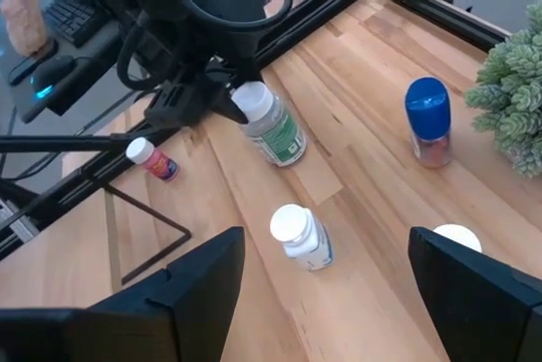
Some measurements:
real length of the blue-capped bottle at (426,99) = 9.8 centimeters.
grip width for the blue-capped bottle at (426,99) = 3.7 centimeters.
